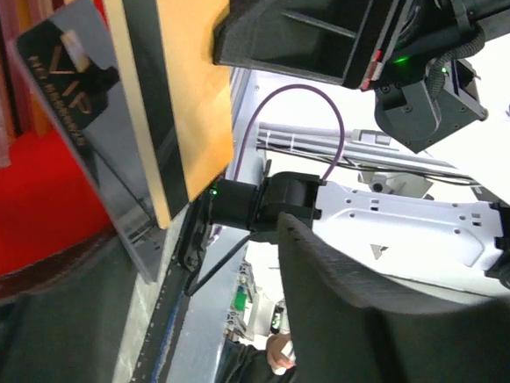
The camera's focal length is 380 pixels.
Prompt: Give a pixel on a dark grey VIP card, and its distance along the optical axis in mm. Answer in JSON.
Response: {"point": [75, 102], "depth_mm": 105}

